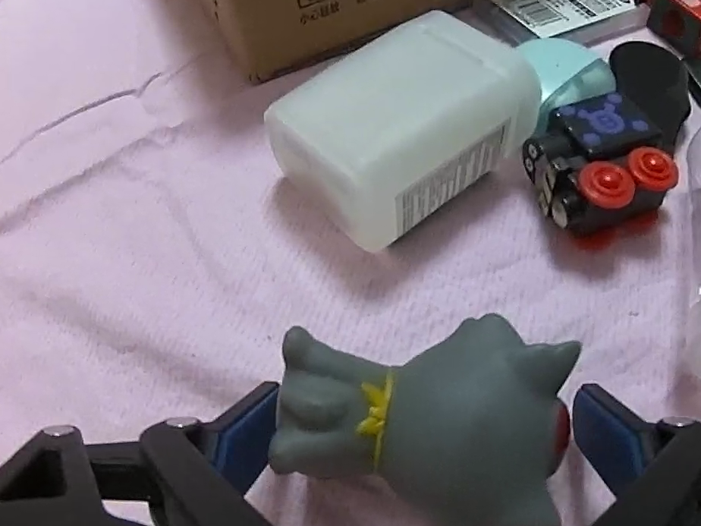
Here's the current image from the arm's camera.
Prompt: Would the white plastic container @ (425, 109) be narrow enough for fingers opened to 17 cm? Answer yes or no.
Response: yes

Prompt: To place the pink cloth @ (108, 256) at the white plastic container @ (425, 109), which direction across the image would it travel, left or right?
Response: right

Prompt: To get to the white plastic container @ (425, 109), what vertical direction in the photo does the pink cloth @ (108, 256) need to move in?
Response: up

